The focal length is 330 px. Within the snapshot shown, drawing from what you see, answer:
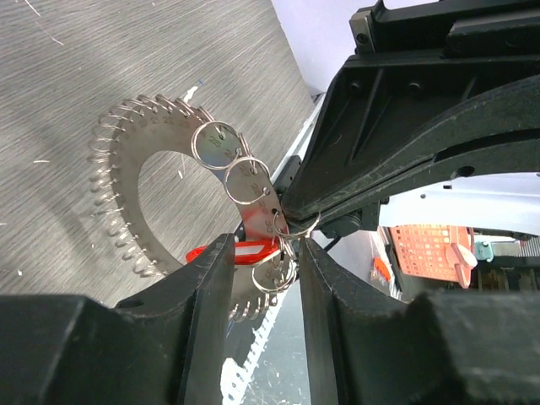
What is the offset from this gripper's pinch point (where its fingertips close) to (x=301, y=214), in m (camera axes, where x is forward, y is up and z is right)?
(0.001, 0.012, 0.017)

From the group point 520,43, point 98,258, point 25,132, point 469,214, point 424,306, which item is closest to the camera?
point 424,306

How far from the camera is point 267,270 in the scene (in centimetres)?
17.2

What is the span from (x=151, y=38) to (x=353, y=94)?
24.7 centimetres

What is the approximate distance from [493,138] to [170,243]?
266 mm

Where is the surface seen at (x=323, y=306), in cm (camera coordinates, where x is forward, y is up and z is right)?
(8.5, -2.6, 1.4)

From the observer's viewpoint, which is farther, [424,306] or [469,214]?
[469,214]

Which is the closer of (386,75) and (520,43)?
(520,43)

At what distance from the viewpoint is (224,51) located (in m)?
0.41

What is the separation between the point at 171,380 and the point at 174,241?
0.858ft

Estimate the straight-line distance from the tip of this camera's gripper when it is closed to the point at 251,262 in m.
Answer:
0.02

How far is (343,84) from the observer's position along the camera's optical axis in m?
0.17

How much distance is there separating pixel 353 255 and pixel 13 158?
58.3 cm

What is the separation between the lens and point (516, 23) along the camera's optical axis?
0.377ft

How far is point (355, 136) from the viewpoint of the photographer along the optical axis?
0.506 feet

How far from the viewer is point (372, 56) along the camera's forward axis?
158 millimetres

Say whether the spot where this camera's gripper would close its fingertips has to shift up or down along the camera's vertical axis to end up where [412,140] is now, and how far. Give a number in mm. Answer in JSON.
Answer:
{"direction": "up", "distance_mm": 42}

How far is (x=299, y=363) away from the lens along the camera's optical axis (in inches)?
18.29

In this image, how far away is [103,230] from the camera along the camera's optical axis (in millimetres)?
261

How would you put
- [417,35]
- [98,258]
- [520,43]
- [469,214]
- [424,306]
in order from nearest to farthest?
[424,306], [520,43], [417,35], [98,258], [469,214]

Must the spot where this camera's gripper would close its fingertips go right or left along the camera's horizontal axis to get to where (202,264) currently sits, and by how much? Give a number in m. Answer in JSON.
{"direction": "left", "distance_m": 0.019}

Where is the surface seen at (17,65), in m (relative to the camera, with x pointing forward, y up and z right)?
(0.225, 0.095, -0.174)

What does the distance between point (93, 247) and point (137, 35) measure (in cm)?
20.1

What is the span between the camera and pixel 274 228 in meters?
0.16

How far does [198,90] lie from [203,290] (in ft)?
1.07

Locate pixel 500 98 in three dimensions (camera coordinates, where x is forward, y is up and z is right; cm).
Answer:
(11.5, 3.7, 8.1)

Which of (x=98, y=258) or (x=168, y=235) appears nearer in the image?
(x=98, y=258)
